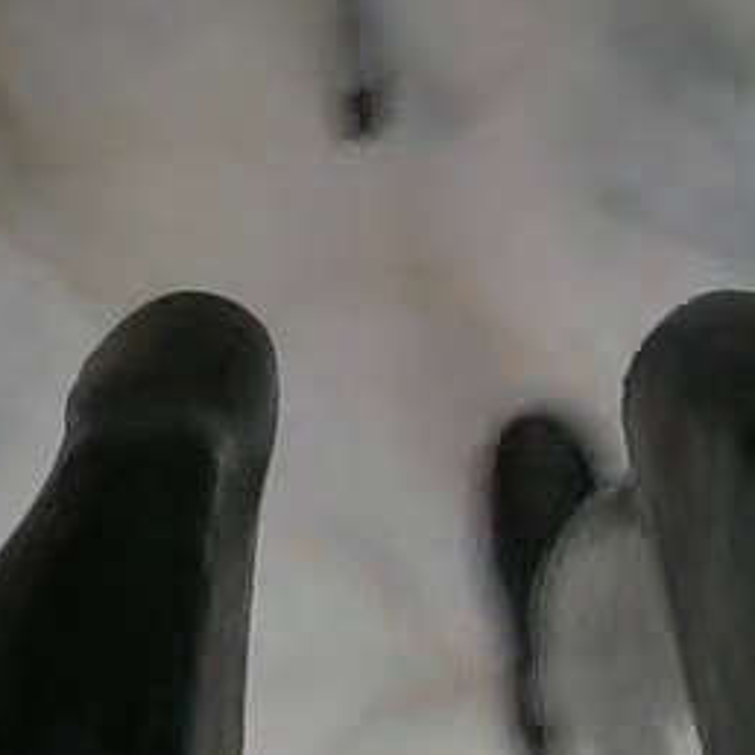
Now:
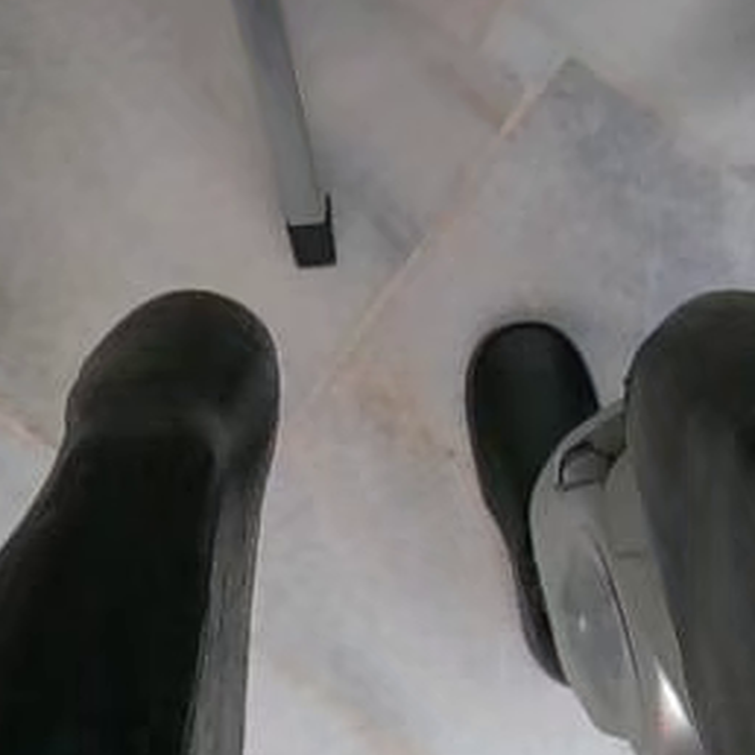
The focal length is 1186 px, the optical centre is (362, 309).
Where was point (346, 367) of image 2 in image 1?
[390, 239]
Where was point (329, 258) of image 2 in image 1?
[377, 128]
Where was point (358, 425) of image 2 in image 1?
[398, 297]
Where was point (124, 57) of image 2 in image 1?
out of view
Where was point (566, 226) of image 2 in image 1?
[611, 112]
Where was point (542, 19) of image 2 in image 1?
out of view
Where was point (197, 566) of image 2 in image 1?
on the gripper
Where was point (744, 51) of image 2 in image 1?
out of view
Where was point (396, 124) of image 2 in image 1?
[451, 5]
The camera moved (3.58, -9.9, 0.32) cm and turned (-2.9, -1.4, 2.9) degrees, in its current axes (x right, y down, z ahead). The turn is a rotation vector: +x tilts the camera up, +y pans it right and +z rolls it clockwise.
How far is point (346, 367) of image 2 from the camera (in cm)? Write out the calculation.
Same point in image 1: (390, 239)
Lens distortion: small
With the camera's turn undone = (390, 239) rotated by (2.9, 1.4, -2.9) degrees = (414, 176)
Shift in y = 176 − 367 = -191 px
Pixels from centre = 176 − 309 = -133 px
Depth = (focal length × move down − pixels from centre × move ahead) ÷ shift = (1186 × (-9.9) − (-133) × 0.32) ÷ (-191) = (-11741.4 − (-42.56)) ÷ (-191) = -11698.84 ÷ (-191) = 61.3 cm
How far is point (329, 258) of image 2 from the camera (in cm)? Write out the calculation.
Same point in image 1: (377, 128)
Lens distortion: small
With the camera's turn undone = (377, 128) rotated by (2.9, 1.4, -2.9) degrees = (395, 65)
Shift in y = 65 − 258 = -193 px
Pixels from centre = 65 − 309 = -244 px
Depth = (focal length × move down − pixels from centre × move ahead) ÷ shift = (1186 × (-9.9) − (-244) × 0.32) ÷ (-193) = (-11741.4 − (-78.08)) ÷ (-193) = -11663.32 ÷ (-193) = 60.4 cm
